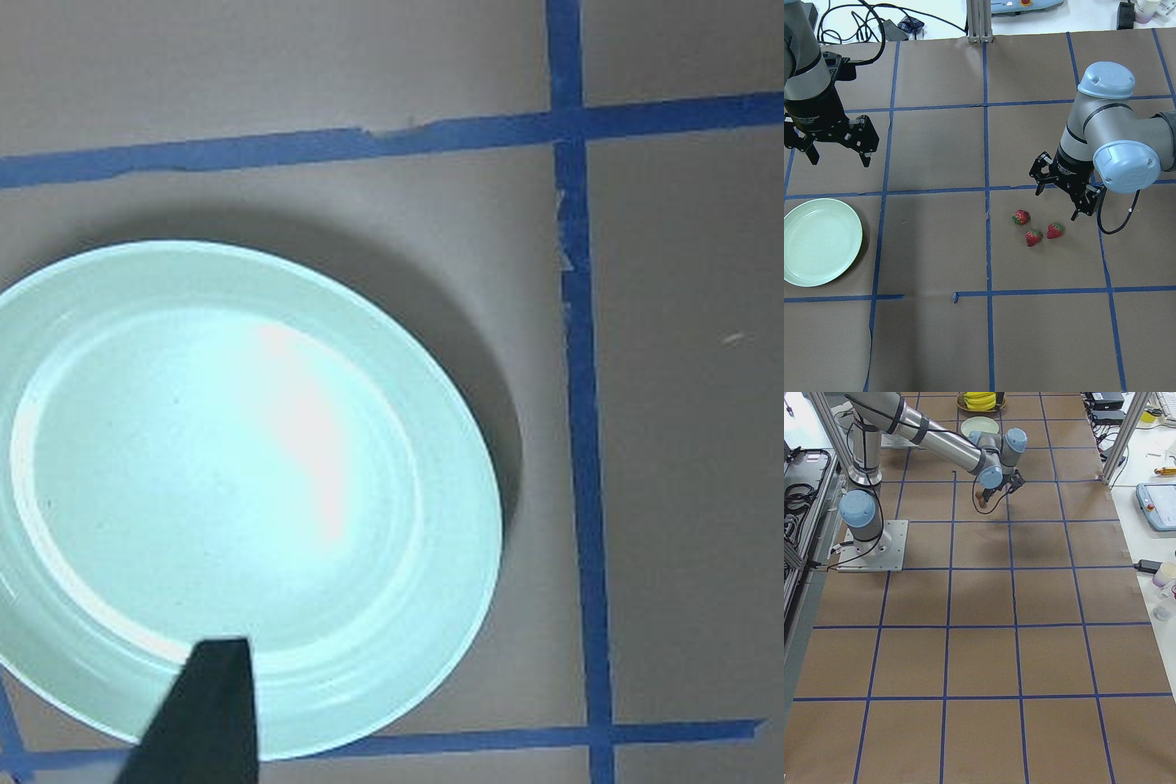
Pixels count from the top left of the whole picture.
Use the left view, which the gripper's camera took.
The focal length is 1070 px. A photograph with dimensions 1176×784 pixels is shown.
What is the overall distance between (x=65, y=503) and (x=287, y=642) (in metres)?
0.09

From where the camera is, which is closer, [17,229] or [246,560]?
[17,229]

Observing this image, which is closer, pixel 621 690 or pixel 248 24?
pixel 248 24

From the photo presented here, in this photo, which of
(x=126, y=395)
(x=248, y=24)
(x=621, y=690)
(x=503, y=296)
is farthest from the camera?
(x=621, y=690)

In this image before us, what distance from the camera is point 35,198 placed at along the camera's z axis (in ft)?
1.16

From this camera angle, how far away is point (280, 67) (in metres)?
0.33

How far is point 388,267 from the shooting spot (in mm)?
348

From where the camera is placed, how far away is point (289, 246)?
1.146ft

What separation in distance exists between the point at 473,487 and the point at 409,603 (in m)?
0.06

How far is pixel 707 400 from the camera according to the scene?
0.35m

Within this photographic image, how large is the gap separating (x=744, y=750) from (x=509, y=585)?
4.66 inches

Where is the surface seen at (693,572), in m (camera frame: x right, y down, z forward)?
(0.109, 0.065, 0.378)

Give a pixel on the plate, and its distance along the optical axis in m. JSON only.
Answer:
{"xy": [207, 498], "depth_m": 0.384}

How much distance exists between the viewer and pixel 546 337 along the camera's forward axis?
35.0cm

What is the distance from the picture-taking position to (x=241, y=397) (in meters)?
0.37

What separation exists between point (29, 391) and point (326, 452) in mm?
101

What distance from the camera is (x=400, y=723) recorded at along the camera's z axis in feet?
1.38

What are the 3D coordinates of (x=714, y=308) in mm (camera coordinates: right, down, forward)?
(104, -27, 339)
